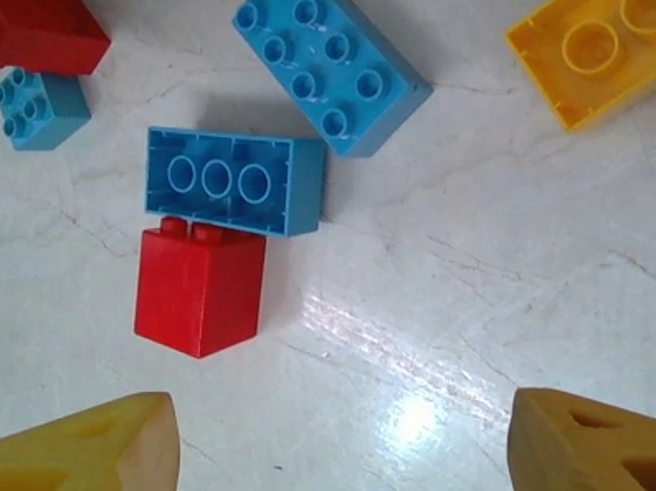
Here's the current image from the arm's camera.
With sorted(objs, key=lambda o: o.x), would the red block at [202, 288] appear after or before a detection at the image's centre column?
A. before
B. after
A.
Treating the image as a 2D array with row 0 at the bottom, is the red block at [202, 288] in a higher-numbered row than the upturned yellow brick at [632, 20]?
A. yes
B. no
B.
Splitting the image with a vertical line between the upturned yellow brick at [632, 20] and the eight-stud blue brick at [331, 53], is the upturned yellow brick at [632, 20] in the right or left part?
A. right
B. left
A.
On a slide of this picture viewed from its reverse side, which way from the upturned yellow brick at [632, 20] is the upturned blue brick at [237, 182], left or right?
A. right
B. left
A.
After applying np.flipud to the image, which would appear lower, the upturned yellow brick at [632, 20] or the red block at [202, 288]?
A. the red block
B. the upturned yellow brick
B.
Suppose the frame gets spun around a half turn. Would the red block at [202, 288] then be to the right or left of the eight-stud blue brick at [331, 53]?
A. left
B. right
B.
